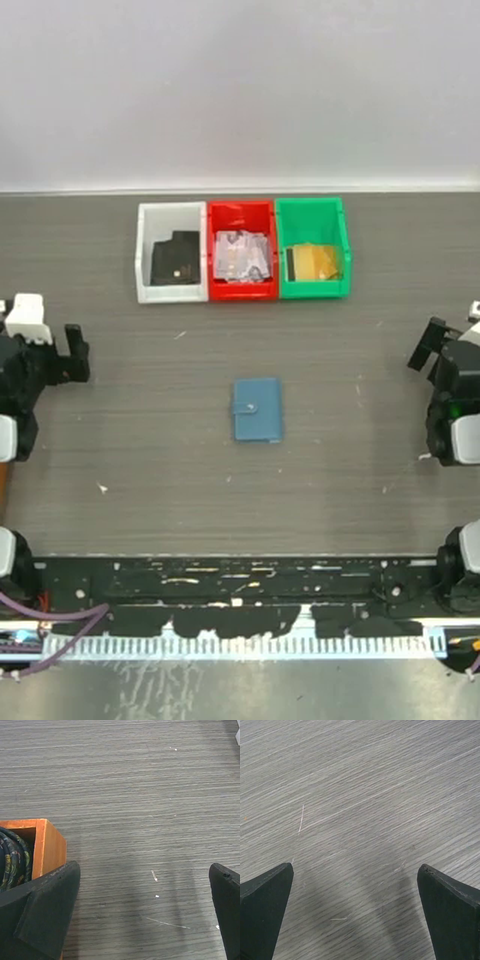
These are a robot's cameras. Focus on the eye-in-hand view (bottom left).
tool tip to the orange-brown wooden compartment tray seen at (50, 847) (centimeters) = 7
